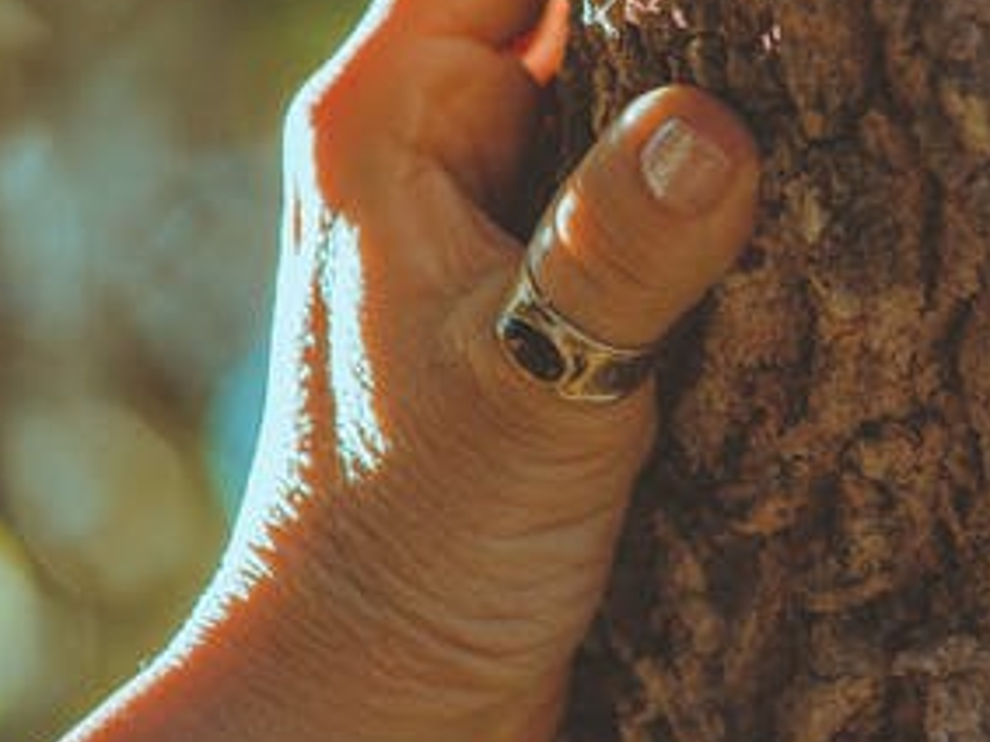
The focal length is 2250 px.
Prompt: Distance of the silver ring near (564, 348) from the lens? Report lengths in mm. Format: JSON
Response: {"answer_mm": 316}

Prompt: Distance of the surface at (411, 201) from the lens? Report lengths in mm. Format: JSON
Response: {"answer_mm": 342}

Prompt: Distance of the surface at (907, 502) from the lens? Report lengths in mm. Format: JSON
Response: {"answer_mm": 319}

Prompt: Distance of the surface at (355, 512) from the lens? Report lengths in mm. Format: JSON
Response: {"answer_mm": 336}

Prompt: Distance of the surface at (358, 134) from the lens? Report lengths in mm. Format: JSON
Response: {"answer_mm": 349}

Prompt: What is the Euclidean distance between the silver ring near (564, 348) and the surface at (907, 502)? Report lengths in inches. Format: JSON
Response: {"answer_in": 2.1}

